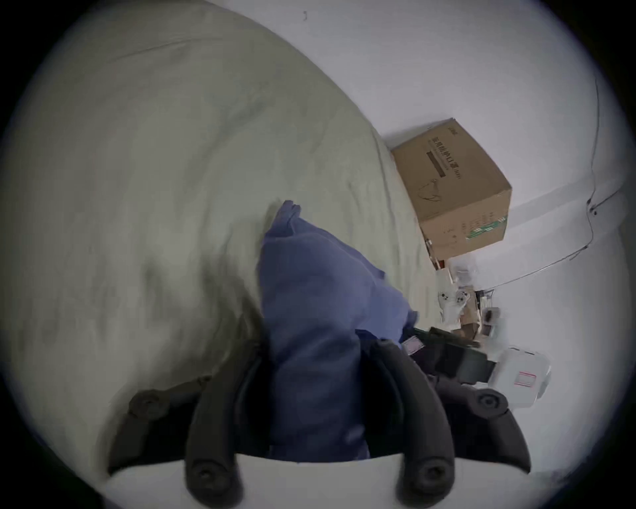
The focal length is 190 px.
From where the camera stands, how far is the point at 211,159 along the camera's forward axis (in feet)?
0.342

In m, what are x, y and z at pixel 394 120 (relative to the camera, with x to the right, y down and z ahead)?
(0.443, -0.788, 0.856)

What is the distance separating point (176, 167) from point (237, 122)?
0.265ft

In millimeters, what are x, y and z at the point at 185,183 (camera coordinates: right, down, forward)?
(-78, -42, 88)

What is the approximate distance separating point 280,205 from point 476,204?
2.839 feet

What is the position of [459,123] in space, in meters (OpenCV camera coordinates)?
(0.895, -0.836, 0.770)

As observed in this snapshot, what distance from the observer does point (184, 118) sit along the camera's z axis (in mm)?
91

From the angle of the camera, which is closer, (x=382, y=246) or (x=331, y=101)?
(x=382, y=246)

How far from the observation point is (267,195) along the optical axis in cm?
13.5

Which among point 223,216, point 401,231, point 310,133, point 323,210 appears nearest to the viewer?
point 223,216

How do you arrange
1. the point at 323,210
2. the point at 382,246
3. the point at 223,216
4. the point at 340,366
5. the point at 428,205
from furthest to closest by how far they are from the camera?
the point at 428,205 > the point at 382,246 > the point at 323,210 > the point at 223,216 > the point at 340,366

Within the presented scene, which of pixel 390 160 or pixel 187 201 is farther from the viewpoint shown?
pixel 390 160

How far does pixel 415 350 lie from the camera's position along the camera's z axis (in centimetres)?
17.2

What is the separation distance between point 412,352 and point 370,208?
0.216m

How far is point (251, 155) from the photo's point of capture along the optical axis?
0.437ft

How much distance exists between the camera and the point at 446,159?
0.746m

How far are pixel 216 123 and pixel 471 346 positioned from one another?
319mm

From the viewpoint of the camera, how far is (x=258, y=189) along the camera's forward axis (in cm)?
13.0

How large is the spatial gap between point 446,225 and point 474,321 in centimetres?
130.5

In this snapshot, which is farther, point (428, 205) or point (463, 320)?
point (463, 320)

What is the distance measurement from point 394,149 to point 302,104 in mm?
1029

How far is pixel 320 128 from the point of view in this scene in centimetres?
25.9

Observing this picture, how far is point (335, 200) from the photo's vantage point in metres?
0.211
